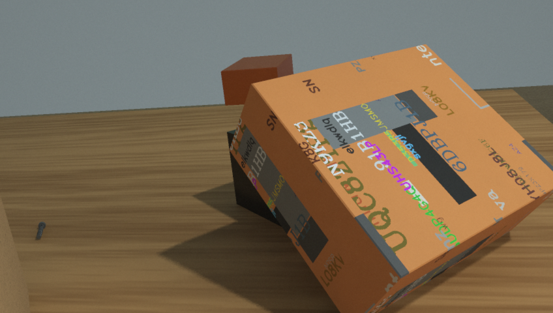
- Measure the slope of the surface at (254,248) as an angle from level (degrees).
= 0
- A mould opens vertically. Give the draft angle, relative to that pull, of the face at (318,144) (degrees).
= 53
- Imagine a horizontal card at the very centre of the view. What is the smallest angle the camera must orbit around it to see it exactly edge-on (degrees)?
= 18
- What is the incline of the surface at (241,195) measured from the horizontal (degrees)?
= 90
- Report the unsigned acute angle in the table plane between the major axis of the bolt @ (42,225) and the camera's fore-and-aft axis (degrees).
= 16
